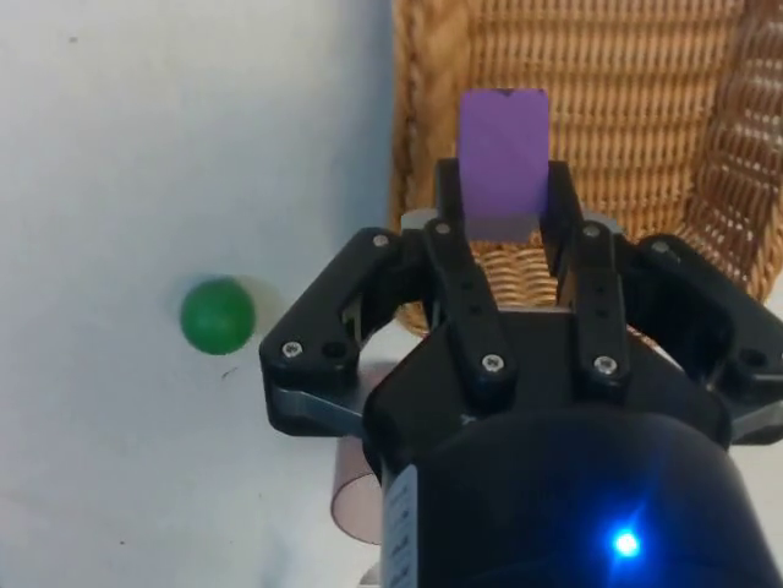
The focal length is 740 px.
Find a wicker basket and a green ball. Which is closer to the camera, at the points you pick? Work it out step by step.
Wicker basket: at (664, 88), depth ≈ 36.9 cm
Green ball: at (218, 312), depth ≈ 42.3 cm
Depths: 36.9 < 42.3
Answer: wicker basket
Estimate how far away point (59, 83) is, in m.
0.375
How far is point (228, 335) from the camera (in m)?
0.427
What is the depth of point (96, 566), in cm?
62.6
